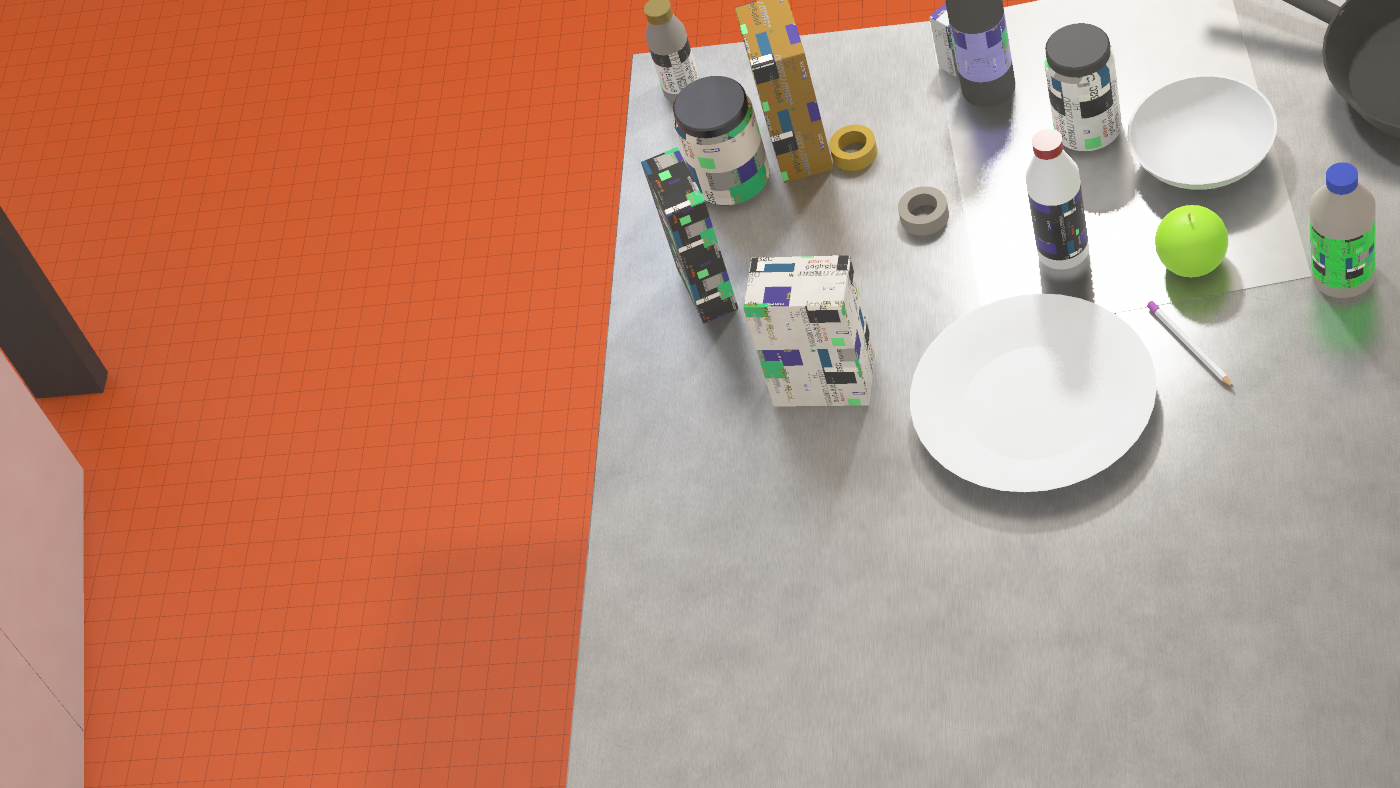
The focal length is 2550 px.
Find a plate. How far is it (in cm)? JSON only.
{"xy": [1033, 392], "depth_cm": 256.1}
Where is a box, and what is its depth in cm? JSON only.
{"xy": [784, 88], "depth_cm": 269.1}
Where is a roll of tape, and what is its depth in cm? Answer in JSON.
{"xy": [929, 220], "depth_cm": 270.4}
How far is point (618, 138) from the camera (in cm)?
390.5
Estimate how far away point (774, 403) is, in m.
2.618
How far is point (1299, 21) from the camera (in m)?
2.788
